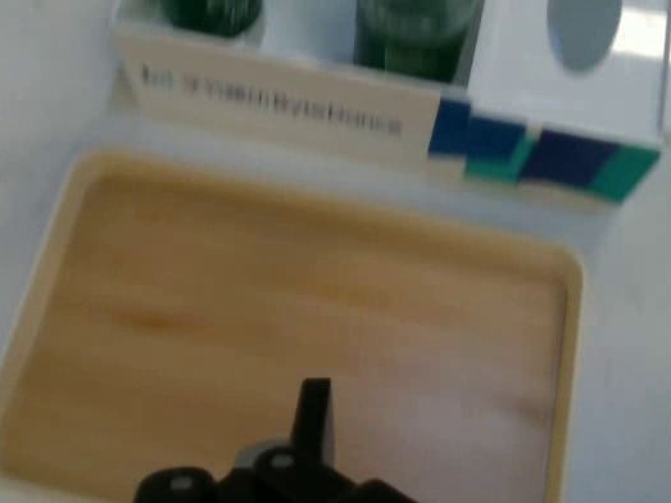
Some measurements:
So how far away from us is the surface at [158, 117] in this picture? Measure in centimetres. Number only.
49
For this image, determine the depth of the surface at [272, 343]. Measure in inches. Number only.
17
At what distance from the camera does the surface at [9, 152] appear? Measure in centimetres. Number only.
48
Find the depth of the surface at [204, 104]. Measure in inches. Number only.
18
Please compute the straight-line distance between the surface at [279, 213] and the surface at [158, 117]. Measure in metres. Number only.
0.10
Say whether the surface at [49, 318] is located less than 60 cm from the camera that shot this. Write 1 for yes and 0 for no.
1
